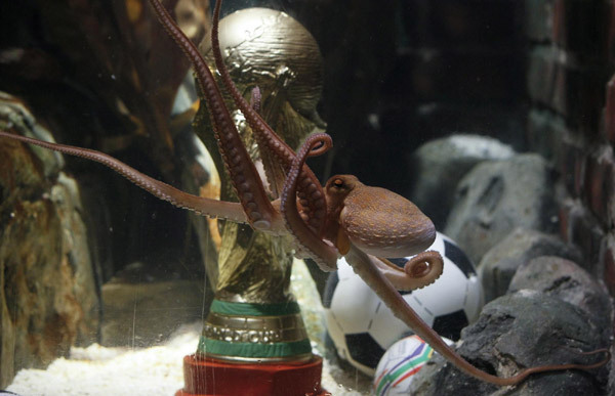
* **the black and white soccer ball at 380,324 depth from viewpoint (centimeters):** 102
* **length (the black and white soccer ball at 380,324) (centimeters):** 18
